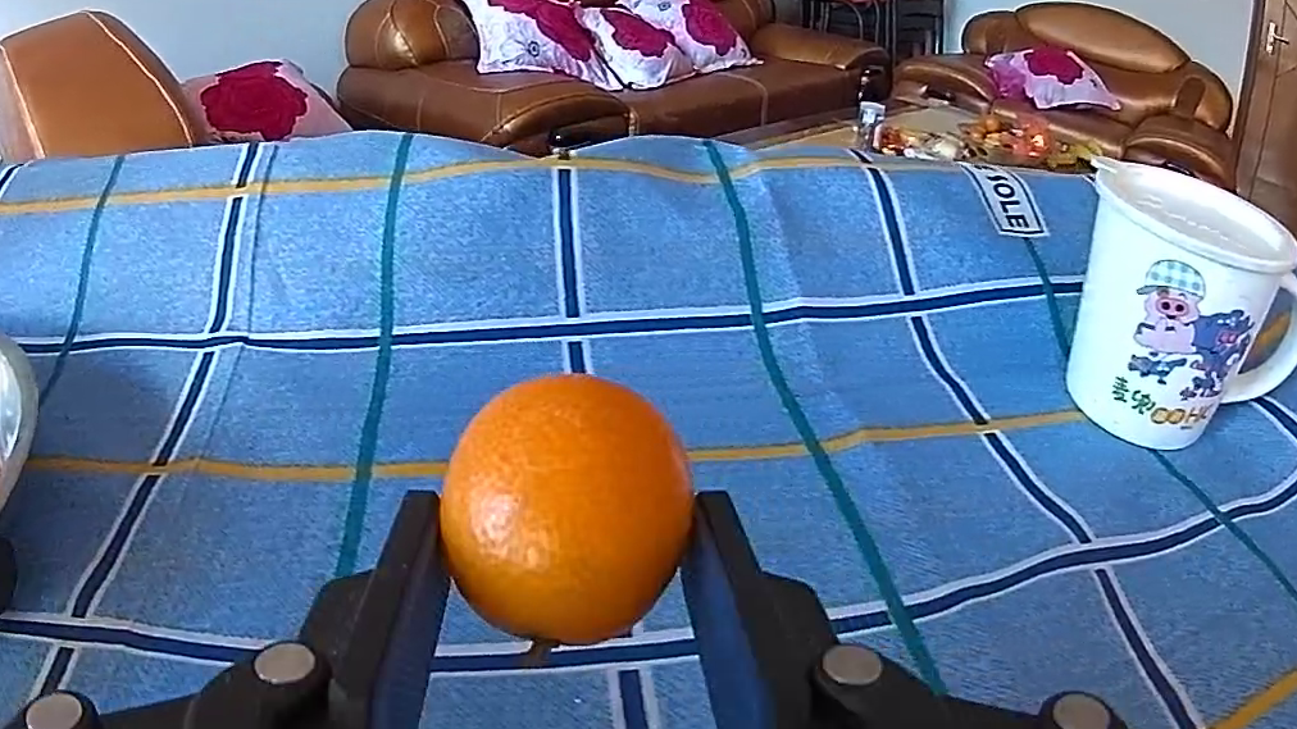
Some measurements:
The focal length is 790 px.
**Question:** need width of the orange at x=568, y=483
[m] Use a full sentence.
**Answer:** The orange at x=568, y=483 is roughly 0.035 m across.

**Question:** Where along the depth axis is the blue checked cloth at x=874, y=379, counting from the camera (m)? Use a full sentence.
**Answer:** The camera sees the blue checked cloth at x=874, y=379 at a depth of 0.309 m.

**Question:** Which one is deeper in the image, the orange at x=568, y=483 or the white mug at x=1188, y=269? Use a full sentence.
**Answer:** Looking at the white mug at x=1188, y=269 and the orange at x=568, y=483, the one further back is the white mug.

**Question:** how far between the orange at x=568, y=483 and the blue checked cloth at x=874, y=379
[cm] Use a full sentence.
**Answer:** The blue checked cloth at x=874, y=379 lies at a distance from the orange at x=568, y=483 of about 24.5 cm.

